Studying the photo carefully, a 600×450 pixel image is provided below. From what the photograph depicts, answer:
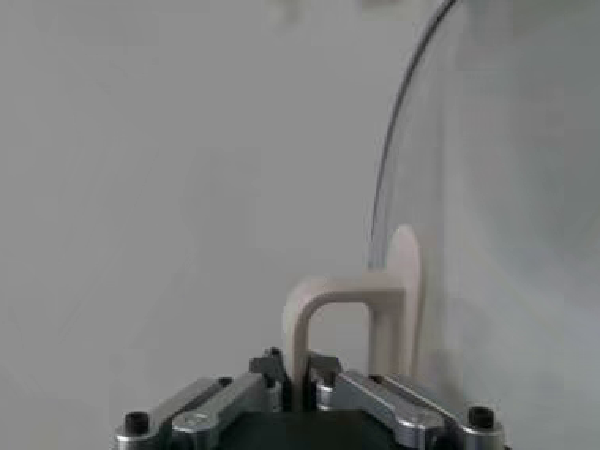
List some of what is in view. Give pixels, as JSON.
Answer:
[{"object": "glass disc", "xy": [578, 213]}]

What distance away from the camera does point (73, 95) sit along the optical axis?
22.74 inches

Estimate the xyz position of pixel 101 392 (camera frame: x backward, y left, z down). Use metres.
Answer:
(-0.648, 0.257, 0.216)

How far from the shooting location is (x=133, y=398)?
2.140ft

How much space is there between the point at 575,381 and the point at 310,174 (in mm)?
348

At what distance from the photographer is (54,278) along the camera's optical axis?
2.019 feet

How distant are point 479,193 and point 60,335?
0.516 metres

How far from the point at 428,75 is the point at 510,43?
0.593 ft

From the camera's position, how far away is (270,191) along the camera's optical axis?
0.615 meters

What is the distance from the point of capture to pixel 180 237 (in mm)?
617

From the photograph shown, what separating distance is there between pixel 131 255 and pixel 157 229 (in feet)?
0.147

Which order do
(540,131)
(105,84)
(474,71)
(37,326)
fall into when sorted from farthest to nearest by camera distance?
(37,326), (105,84), (474,71), (540,131)

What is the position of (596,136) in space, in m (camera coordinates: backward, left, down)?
(-0.330, -0.180, -0.054)

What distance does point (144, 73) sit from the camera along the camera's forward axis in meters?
0.579

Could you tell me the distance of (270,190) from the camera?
0.615 meters

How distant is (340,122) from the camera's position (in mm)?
606

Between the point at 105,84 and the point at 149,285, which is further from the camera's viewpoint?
the point at 149,285

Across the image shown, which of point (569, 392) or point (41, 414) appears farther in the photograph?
point (41, 414)
